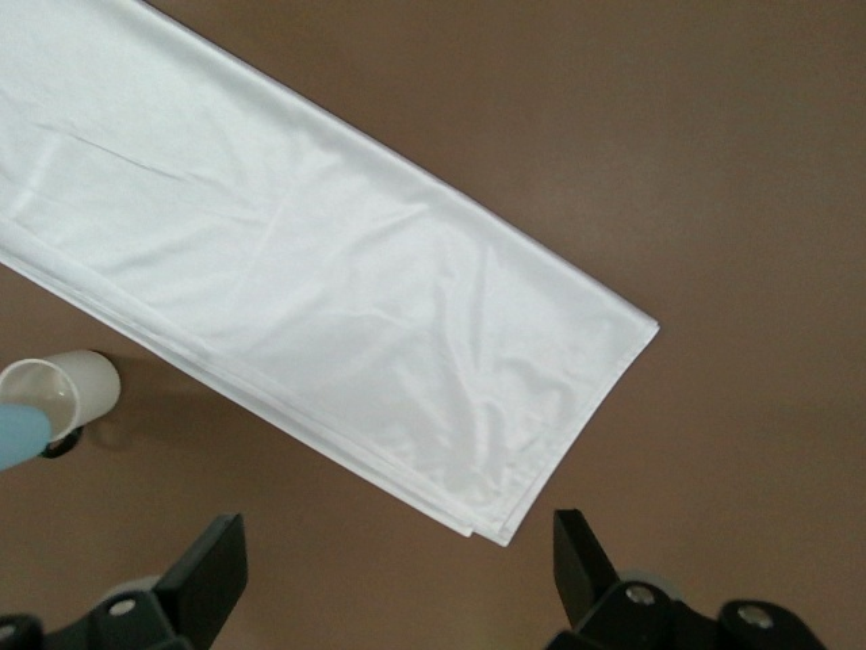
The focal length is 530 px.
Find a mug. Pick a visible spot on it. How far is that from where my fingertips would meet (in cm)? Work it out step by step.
Where the fingertips would meet: at (401, 517), depth ~ 16.4 cm
Mug: at (68, 386), depth ~ 60.6 cm
Forward = object depth - fingertip depth = 60.6 - 16.4 = 44.2 cm
Right of the fingertips ~ -41.9 cm
Down from the fingertips ~ 1.0 cm
Distance = sqrt(forward**2 + right**2 + down**2) = sqrt(44.2**2 + (-41.9)**2 + 1.0**2) = 60.9 cm
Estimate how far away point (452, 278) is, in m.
0.621
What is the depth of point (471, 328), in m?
0.628
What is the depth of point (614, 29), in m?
0.586
